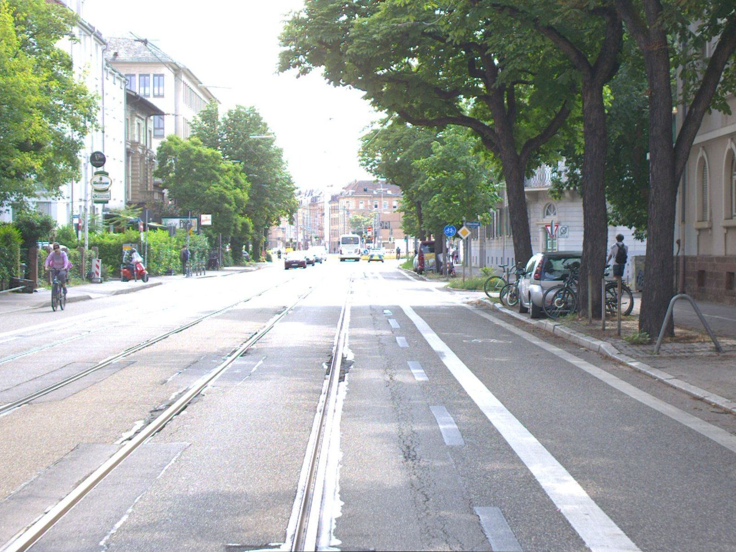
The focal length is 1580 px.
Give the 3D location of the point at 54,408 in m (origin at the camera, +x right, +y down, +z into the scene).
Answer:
(-2.93, 1.23, 14.73)

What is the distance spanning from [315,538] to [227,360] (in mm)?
12476

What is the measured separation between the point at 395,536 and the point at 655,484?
9.13ft

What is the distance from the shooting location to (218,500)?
947cm

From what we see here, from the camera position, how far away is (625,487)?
10351 mm

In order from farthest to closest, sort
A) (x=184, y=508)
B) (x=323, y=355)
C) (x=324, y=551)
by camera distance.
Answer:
(x=323, y=355)
(x=184, y=508)
(x=324, y=551)

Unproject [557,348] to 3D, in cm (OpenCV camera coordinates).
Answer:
(289, 111, 2407)

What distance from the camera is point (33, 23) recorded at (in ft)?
153

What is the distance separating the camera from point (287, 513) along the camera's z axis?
904 cm

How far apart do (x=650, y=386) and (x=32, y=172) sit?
112 ft

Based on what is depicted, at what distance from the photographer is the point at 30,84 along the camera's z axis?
45.6m

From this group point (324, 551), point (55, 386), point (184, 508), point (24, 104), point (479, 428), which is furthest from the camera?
point (24, 104)

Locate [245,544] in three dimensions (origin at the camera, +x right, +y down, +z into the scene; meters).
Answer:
(-0.63, 1.37, 8.11)

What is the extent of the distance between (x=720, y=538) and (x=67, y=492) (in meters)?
4.01

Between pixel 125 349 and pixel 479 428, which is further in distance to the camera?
pixel 125 349

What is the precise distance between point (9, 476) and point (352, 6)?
1271 inches

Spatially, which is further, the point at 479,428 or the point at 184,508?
the point at 479,428

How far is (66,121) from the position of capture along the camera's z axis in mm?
46486

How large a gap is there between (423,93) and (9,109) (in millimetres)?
12292

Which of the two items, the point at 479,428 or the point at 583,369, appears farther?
the point at 583,369

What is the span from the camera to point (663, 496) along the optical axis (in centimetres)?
1006

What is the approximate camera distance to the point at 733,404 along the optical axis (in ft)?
52.1

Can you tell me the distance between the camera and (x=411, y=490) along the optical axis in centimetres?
1014
